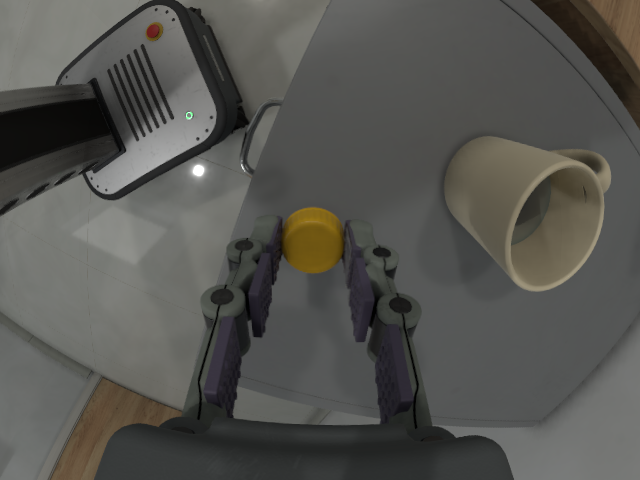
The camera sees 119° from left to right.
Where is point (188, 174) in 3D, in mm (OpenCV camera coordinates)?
(-424, -211, 916)

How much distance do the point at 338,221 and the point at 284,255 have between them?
1.22 inches

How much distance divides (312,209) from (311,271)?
0.031 metres

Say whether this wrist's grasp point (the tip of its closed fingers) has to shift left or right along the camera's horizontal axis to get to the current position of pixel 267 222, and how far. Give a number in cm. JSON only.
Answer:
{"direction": "left", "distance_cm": 2.1}

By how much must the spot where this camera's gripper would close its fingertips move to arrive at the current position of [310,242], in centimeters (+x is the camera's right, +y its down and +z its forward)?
(-0.1, -0.7, 0.3)

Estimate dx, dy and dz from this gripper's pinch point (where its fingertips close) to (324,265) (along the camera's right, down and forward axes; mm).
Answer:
(6, 5, 10)

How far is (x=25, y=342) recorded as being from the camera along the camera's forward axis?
1.211m

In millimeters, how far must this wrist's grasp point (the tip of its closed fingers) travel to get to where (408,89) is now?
138

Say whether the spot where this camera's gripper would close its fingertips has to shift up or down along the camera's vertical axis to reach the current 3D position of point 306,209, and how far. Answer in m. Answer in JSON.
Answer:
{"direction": "up", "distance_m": 0.022}

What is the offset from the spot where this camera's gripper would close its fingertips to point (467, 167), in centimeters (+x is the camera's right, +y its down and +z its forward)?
(10.0, -5.5, 4.2)

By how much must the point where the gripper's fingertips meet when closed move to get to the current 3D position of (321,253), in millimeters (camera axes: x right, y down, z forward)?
(4, -1, 7)

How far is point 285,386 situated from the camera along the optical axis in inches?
12.46

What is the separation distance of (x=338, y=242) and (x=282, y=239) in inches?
1.03

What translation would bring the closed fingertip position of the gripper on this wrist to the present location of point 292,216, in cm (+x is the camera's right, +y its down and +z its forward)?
(-1.0, -1.9, 0.8)

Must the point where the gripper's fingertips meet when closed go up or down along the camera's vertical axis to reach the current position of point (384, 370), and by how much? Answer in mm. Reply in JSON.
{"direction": "down", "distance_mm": 31}

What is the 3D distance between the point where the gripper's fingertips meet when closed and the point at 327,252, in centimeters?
1.0

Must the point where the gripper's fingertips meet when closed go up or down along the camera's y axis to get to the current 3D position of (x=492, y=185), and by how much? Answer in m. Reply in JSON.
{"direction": "up", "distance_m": 0.038}

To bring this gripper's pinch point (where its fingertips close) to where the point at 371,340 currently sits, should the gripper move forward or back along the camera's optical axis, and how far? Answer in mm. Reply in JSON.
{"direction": "back", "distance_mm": 37}

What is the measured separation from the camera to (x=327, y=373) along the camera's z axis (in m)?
0.307

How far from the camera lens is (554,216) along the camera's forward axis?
174mm
